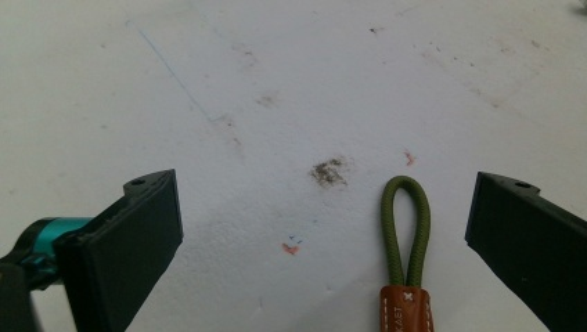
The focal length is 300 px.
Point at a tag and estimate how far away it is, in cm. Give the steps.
Pixel: (404, 305)
Endpoints: (380, 308), (429, 308)
Size in the image = 429 - 380 = 49 px
Real size ≈ 2.3 cm
Depth = focal length · real size / size in the image = 300 · 2.3 / 49 = 14.1 cm
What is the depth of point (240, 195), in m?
0.183
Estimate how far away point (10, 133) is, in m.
0.203
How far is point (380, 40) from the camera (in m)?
0.266
